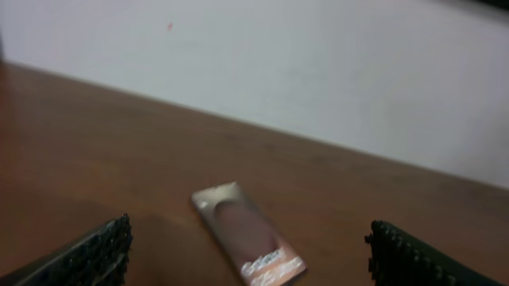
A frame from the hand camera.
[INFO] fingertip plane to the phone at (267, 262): 13.1 cm
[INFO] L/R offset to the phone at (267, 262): right: 1.3 cm
